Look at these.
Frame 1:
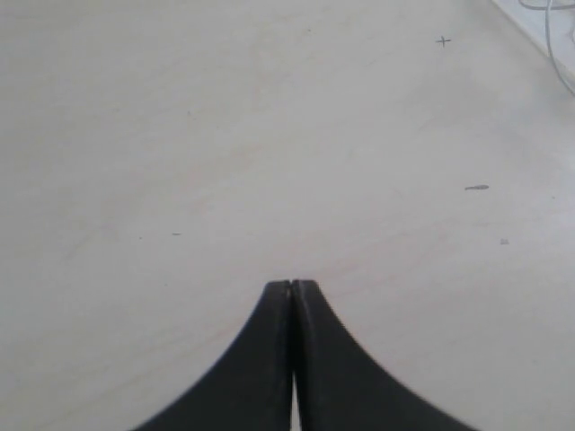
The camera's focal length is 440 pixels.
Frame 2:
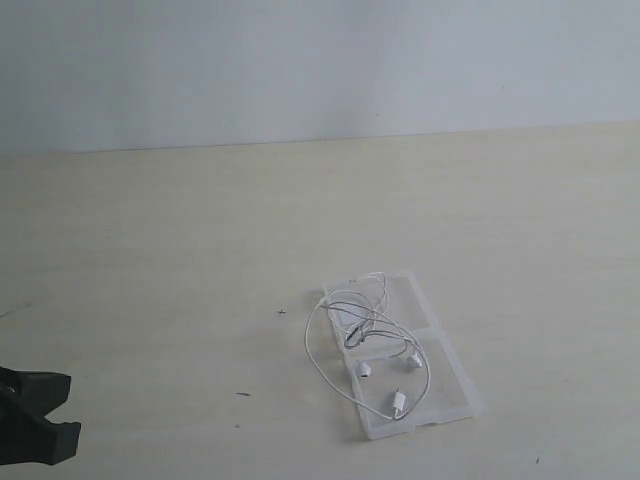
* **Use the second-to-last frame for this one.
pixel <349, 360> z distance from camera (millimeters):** 78
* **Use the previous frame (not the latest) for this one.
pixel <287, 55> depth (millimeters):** 286
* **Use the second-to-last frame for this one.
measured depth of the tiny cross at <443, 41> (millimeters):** 299
